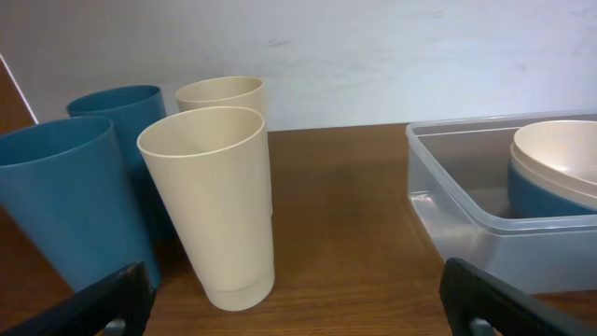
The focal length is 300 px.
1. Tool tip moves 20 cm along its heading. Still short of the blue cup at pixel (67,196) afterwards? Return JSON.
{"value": false}
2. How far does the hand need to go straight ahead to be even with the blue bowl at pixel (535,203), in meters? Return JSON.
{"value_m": 0.177}
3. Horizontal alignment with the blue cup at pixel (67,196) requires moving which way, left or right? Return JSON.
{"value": "left"}
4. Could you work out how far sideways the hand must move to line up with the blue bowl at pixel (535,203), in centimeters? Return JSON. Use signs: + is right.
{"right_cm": 23.1}
